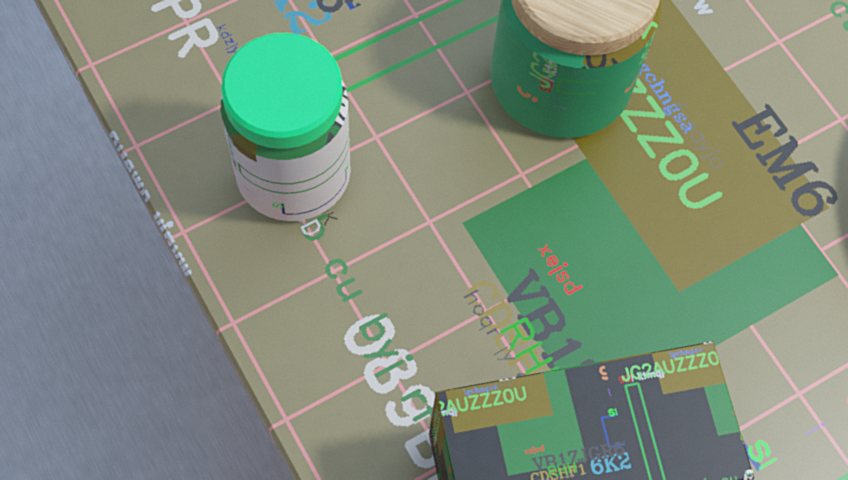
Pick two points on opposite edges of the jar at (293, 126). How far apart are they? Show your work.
Actual span ≈ 5.9 cm
Opposite edges: (224, 129), (348, 124)
Span in the image = √((348 - 224)² + (129 - 124)²) = 124 px
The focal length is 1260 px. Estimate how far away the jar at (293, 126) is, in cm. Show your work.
Depth = focal length · actual span / span in the image = 1260 · 5.9 / 124 = 60.0 cm
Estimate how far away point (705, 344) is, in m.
0.566
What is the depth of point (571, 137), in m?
0.683
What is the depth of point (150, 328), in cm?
131.3
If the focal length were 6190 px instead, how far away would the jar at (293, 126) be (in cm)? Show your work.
Depth = focal length · actual span / span in the image = 6190 · 5.9 / 124 = 294.5 cm
